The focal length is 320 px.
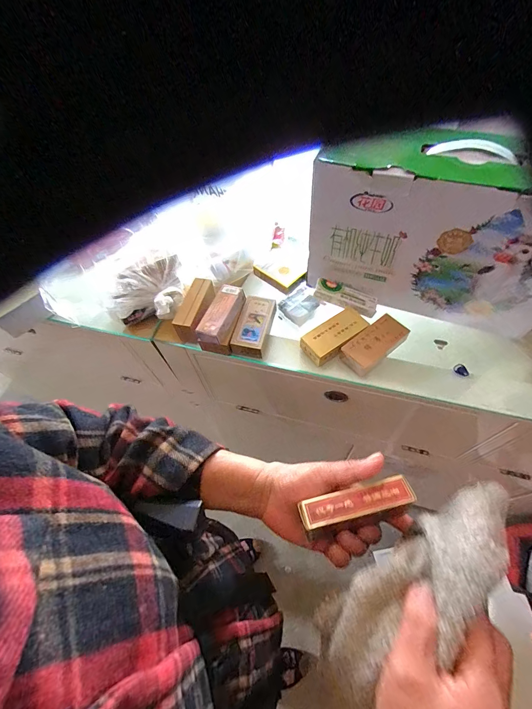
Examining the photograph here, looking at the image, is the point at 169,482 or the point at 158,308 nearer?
the point at 169,482

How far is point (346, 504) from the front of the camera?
290 mm

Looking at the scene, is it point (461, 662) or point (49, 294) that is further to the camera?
point (49, 294)

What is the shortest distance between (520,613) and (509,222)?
89.8cm

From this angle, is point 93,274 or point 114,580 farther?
point 93,274

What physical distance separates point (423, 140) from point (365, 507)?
42.9cm

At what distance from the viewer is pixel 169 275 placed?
0.550m

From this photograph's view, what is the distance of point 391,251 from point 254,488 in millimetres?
375

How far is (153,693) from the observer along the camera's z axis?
6.96 inches

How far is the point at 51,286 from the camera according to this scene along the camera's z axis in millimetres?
597

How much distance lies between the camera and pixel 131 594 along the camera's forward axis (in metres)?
0.203

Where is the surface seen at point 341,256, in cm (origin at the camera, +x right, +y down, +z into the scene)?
(12.0, -15.5, 50.8)

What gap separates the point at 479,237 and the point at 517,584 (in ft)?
2.869

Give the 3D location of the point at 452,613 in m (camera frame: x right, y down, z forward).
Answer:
(0.125, 0.173, 0.215)

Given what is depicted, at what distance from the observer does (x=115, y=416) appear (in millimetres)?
347

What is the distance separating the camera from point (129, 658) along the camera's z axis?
0.183m

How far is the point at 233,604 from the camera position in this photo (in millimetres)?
351

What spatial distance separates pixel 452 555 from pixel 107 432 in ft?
1.049

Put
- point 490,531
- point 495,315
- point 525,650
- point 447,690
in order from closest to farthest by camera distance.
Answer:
point 447,690, point 490,531, point 495,315, point 525,650

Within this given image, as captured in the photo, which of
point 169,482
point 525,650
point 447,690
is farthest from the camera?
point 525,650

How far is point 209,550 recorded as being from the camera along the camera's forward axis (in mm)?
373

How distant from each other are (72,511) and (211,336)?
31.1 centimetres

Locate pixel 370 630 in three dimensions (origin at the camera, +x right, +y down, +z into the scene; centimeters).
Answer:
(7.7, 20.4, 23.7)
